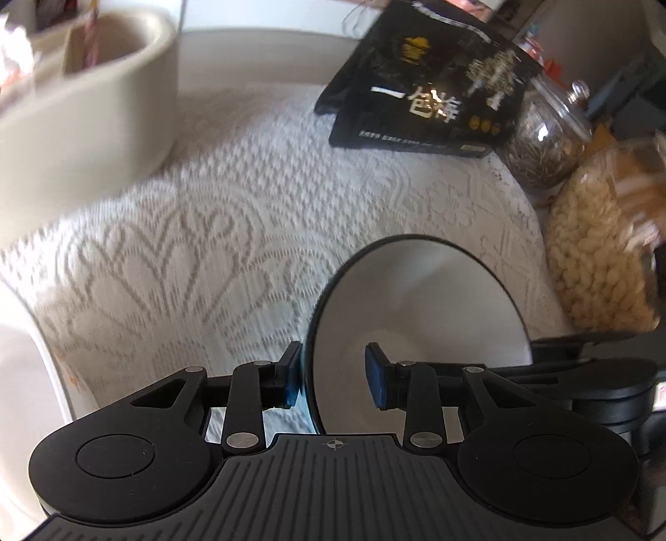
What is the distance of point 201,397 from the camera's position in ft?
0.261

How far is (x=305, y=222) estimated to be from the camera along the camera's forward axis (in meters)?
0.224

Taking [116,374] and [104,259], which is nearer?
[116,374]

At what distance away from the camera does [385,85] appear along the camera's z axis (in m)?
0.222

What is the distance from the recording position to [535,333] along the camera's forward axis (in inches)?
10.58

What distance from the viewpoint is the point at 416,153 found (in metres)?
0.313

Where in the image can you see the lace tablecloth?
(208,233)

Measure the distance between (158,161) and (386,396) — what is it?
0.201 m

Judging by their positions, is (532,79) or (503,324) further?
(532,79)

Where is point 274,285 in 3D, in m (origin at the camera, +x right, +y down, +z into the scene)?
(-0.038, 0.006, 0.196)

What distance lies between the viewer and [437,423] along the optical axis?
66 mm

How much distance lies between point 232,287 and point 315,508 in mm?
158

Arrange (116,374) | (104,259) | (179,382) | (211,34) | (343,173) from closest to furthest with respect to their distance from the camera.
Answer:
(179,382) < (116,374) < (104,259) < (343,173) < (211,34)

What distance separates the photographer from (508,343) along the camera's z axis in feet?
0.543

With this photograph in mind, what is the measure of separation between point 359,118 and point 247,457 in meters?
0.261

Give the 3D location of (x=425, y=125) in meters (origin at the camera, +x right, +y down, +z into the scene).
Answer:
(0.089, -0.146, 0.272)

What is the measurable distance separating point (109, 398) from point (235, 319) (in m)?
0.092

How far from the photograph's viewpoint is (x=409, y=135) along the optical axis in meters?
0.276
